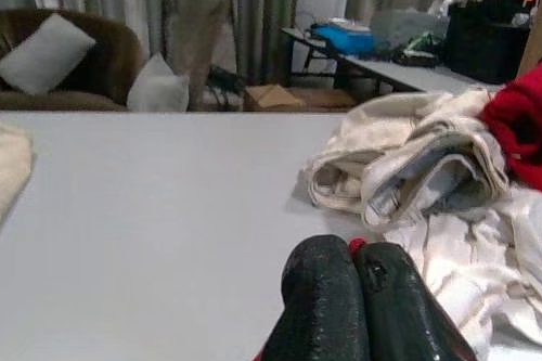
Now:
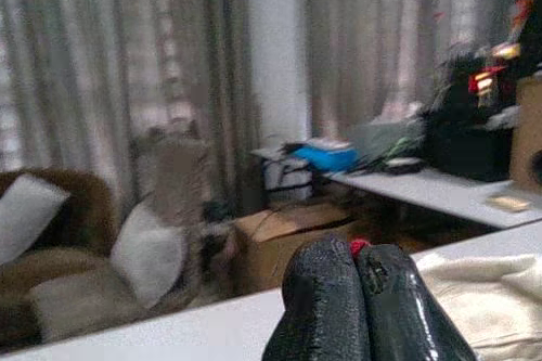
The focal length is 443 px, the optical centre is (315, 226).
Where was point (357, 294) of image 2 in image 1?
on the gripper
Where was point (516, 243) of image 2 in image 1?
hidden
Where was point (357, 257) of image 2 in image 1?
on the gripper
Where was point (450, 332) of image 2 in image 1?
on the gripper
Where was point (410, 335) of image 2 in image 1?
on the gripper
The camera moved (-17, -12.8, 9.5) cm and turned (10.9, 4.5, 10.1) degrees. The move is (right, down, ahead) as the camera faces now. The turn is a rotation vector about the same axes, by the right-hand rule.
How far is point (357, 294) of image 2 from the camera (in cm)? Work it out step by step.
Same point in image 1: it moves with the camera, so can't triangulate
Depth by eye ≈ 7.4 cm
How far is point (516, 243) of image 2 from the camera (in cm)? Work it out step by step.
Same point in image 1: hidden, so can't triangulate
Depth by eye ≈ 92.1 cm
